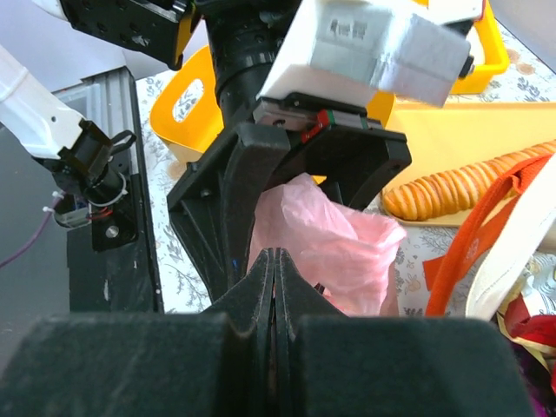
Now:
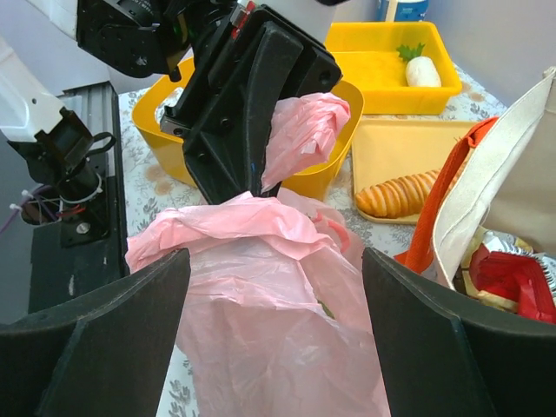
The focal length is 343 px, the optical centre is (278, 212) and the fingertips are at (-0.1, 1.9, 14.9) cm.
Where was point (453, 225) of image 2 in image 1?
[489, 285]
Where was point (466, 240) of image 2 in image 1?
[503, 294]
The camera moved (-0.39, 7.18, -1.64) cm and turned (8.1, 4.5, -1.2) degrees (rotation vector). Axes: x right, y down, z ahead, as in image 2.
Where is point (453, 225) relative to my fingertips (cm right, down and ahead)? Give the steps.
In image 1: (489, 285)
Lens distortion: small
Corrected for the turn = (489, 285) rotated by (-8.1, -4.5, 1.2) degrees = (459, 337)
Parallax in y = 337 − 225 = 112 px
Pixels from centre = 337 − 212 = 125 px
Depth = (focal length × move down − pixels from centre × move ahead) ÷ parallax = (343 × 7.18 − 125 × (-1.64)) ÷ 112 = (2462.74 − (-205)) ÷ 112 = 2667.74 ÷ 112 = 23.8 cm
Right of the camera ≈ 12.3 cm
Down from the camera ≈ 0.9 cm
Offset = (right, down, depth) − fingertips = (12.3, 0.9, 23.8) − (-0.1, 1.9, 14.9) = (12.4, -1.0, 8.9) cm
Between the fingers? no
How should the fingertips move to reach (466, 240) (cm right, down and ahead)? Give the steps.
In image 1: (503, 294)
Lens distortion: small
Corrected for the turn = (503, 294) rotated by (-8.1, -4.5, 1.2) degrees = (473, 347)
Parallax in y = 347 − 240 = 107 px
Pixels from centre = 347 − 212 = 135 px
Depth = (focal length × move down − pixels from centre × move ahead) ÷ parallax = (343 × 7.18 − 135 × (-1.64)) ÷ 107 = (2462.74 − (-221.4)) ÷ 107 = 2684.14 ÷ 107 = 25.1 cm
Right of the camera ≈ 14.0 cm
Down from the camera ≈ 2.1 cm
Offset = (right, down, depth) − fingertips = (14.0, 2.1, 25.1) − (-0.1, 1.9, 14.9) = (14.1, 0.2, 10.2) cm
Between the fingers? no
